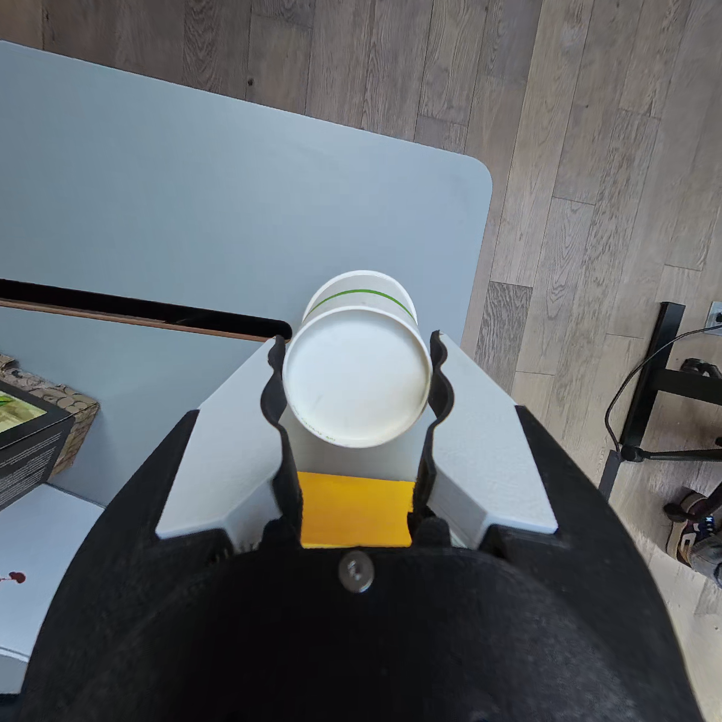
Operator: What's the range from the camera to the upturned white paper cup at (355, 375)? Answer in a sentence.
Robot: In camera coordinates, the upturned white paper cup at (355, 375) has a depth of 4.8 inches.
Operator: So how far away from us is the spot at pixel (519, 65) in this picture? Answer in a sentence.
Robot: The spot at pixel (519, 65) lies at roughly 36.8 inches from the camera.
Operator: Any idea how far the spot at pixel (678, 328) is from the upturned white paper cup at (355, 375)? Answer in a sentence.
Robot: The direct distance between the spot at pixel (678, 328) and the upturned white paper cup at (355, 375) works out to 62.4 inches.
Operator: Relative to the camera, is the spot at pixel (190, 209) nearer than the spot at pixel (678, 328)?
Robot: Yep.
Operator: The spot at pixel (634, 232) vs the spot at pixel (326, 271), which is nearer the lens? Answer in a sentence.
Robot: Of the spot at pixel (634, 232) and the spot at pixel (326, 271), the shallower in depth is the spot at pixel (326, 271).
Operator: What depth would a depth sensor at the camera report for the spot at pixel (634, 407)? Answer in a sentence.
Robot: The spot at pixel (634, 407) appears at a camera distance of 46.6 inches.
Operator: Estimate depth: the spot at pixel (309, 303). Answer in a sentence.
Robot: Measured from the camera, the spot at pixel (309, 303) is 9.2 inches away.
